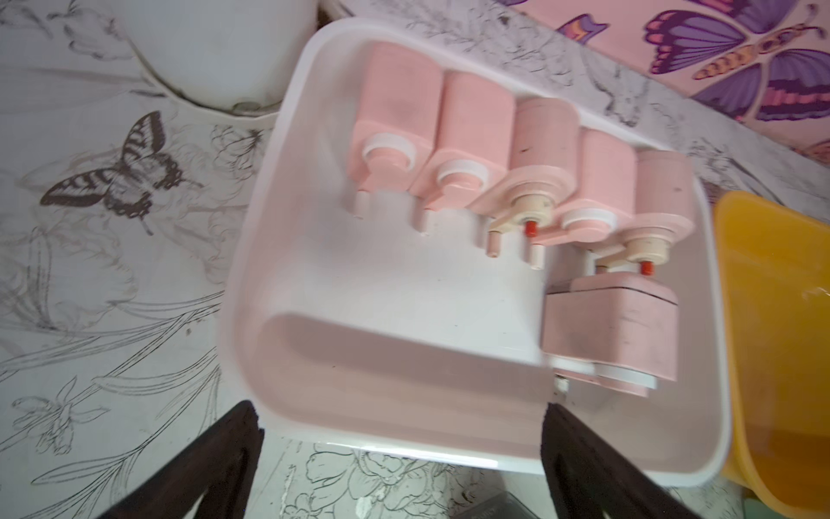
If something struck the pink sharpener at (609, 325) on its left as seen in the photo, would the pink sharpener move toward the edge or the middle of the frame?
the edge
From the camera's view, which side of the gripper, right or left, is opposite the side the pink sharpener is on?
left
